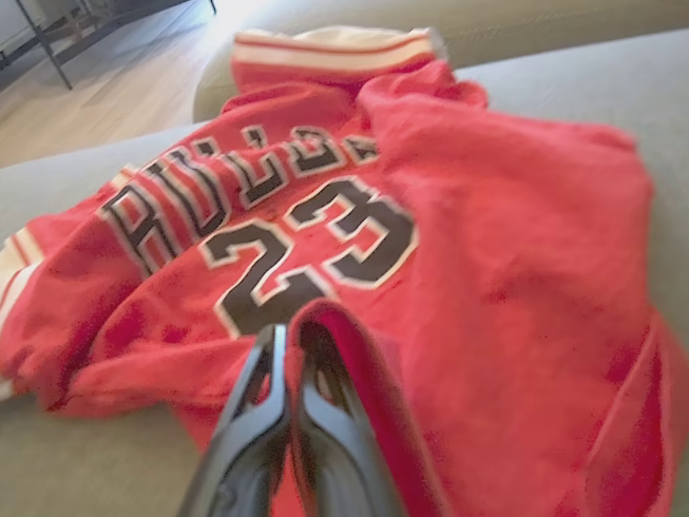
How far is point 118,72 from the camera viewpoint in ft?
6.636

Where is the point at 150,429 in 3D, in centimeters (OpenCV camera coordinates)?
(-7.5, 6.6, 19.1)

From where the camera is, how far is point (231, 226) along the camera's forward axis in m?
0.260

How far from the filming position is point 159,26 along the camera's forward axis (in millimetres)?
2398

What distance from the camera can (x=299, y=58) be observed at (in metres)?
0.335

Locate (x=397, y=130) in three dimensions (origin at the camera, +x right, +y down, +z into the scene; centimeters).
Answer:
(2.2, -5.5, 23.5)

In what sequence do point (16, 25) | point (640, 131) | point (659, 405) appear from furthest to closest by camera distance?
point (16, 25) > point (640, 131) > point (659, 405)

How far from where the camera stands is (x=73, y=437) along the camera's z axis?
0.647 feet

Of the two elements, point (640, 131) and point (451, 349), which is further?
point (640, 131)

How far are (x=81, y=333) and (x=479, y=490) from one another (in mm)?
162

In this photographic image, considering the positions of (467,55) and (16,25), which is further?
(16,25)

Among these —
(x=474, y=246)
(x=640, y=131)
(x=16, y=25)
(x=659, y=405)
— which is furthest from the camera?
(x=16, y=25)

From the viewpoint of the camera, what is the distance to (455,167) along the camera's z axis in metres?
0.214

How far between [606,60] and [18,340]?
347 millimetres

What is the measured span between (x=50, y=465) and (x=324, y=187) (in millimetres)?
179

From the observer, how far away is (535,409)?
0.146 m

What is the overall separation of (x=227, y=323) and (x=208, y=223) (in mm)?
68

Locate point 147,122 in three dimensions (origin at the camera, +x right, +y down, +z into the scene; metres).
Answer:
(-0.592, -0.407, 1.542)

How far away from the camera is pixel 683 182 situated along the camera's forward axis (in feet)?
0.731

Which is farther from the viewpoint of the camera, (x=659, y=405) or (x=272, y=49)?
(x=272, y=49)

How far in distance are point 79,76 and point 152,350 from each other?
2.366 meters

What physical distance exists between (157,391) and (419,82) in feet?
0.693

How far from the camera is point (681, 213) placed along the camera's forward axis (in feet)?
0.686
